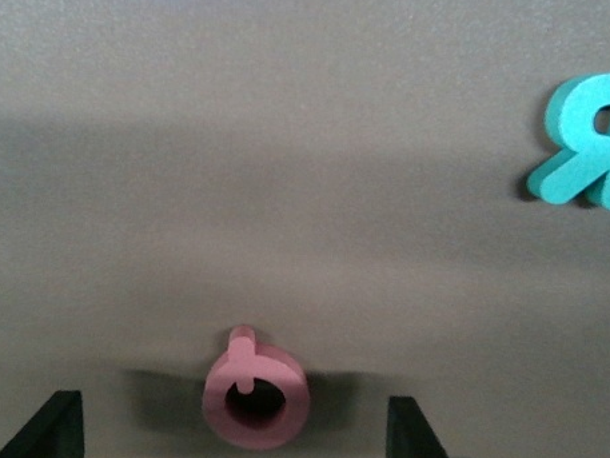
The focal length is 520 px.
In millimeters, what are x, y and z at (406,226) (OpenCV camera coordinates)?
(28, -1, 146)

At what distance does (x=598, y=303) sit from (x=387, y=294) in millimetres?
61

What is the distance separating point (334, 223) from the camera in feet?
0.478

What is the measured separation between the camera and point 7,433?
0.532 feet

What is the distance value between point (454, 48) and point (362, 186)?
42 millimetres

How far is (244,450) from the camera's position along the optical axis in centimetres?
16.6

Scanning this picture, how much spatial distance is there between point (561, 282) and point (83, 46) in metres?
0.147

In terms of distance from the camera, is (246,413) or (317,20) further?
(246,413)

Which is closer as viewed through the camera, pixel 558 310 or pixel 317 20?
pixel 317 20

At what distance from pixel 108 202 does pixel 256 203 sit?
4.2 centimetres

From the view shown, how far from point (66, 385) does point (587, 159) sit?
163 mm

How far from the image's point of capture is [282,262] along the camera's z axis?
14.8 cm

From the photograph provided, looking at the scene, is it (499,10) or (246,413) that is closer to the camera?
(499,10)

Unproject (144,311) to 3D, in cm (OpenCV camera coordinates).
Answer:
(-4.8, 2.5, 15.1)

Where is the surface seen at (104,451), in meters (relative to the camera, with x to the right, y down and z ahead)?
(-0.066, 0.073, 0.165)

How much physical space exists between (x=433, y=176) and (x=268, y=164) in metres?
0.045

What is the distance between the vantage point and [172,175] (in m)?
0.140

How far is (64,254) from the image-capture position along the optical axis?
5.74 inches

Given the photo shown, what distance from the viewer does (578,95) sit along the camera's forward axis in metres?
0.132

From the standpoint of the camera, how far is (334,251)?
14.8 cm

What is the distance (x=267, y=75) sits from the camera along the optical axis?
13.4 cm
